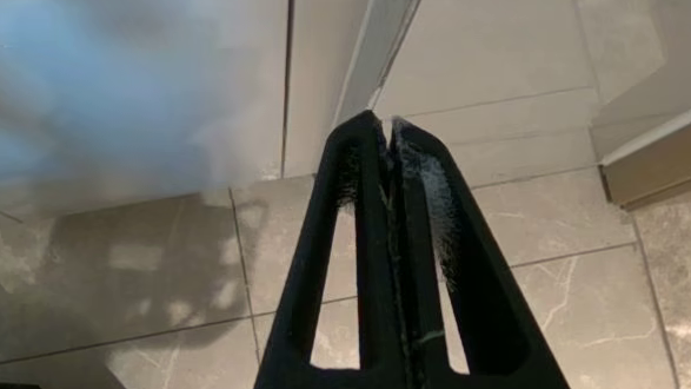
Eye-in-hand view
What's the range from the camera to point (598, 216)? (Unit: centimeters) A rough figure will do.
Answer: 101 cm
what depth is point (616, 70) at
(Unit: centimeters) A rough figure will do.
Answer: 59 cm
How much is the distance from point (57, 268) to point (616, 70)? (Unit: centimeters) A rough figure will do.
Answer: 77 cm
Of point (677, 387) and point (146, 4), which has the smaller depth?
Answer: point (146, 4)
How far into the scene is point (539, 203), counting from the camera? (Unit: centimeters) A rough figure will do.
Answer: 101 cm
